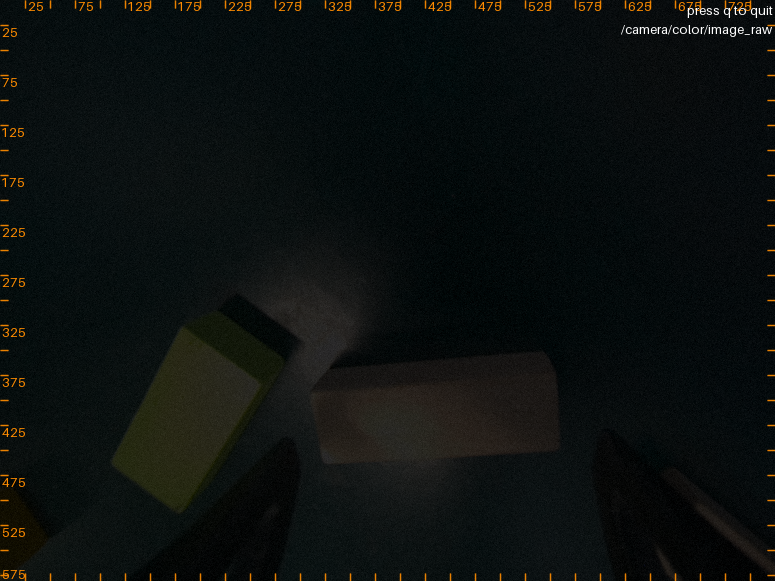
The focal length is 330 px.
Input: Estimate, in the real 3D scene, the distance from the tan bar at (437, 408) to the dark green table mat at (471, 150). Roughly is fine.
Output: Approx. 7 cm
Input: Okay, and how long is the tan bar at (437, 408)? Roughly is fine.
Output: Approx. 7 cm
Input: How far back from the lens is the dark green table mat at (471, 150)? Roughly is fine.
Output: Approx. 10 cm
